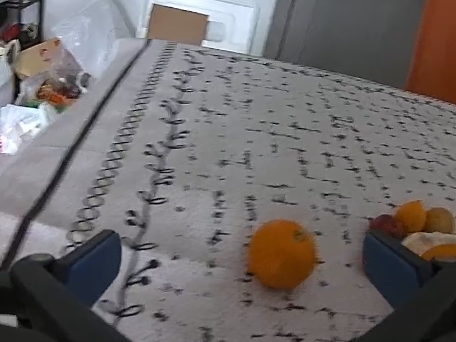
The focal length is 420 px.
<question>Edge to edge, how wide is the orange fruit at (281, 246)? Answer in cm. No need to be exact. Leave out the unit.</question>
<answer>4</answer>
